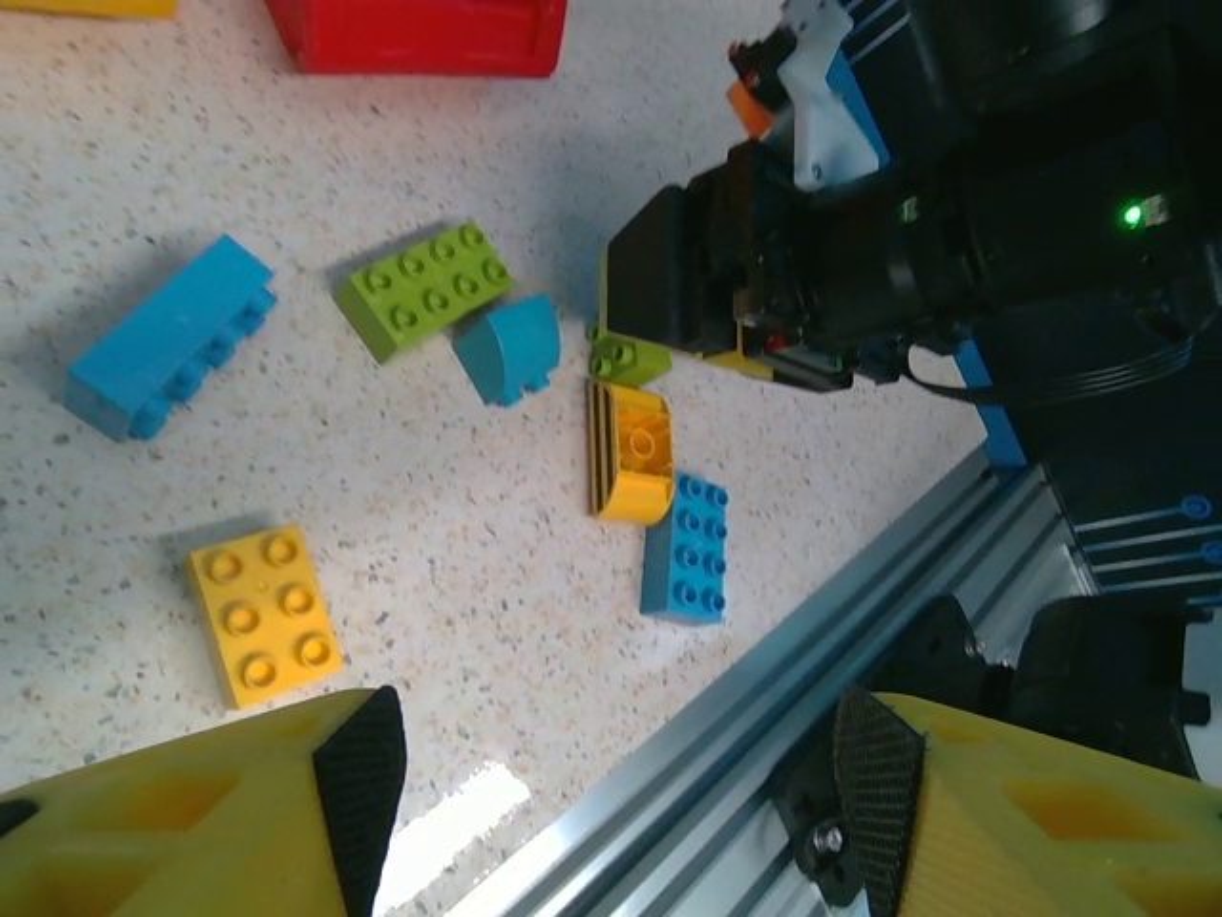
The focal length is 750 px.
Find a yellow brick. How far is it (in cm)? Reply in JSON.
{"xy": [266, 614], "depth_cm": 21.9}
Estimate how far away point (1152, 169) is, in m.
0.180
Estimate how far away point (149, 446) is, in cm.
22.9
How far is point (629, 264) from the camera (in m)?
0.278
